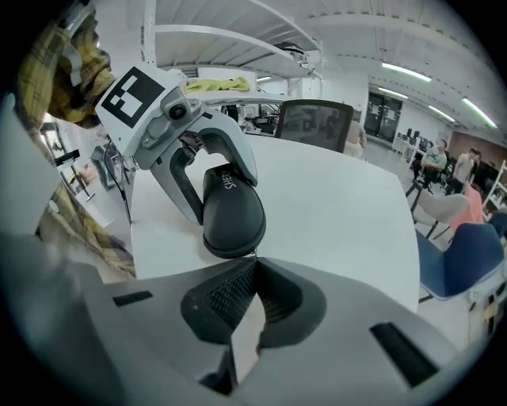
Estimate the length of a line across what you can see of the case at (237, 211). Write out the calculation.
True size ≈ 6.5 cm
Endpoints: (203, 211), (264, 211)
Size in the image = 264 - 203 = 61 px
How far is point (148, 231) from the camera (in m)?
0.159
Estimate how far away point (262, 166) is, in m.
0.310
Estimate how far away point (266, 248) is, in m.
0.139
